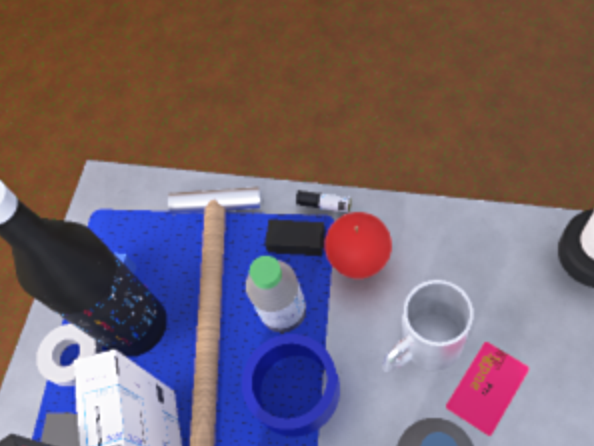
The surface at x=173, y=155 and the box at x=295, y=237 are 100.8 cm apart.
The bottle at x=275, y=295 has a depth from the camera of 64.2 cm.
In this image, the depth of the box at x=295, y=237 is roughly 74.6 cm.
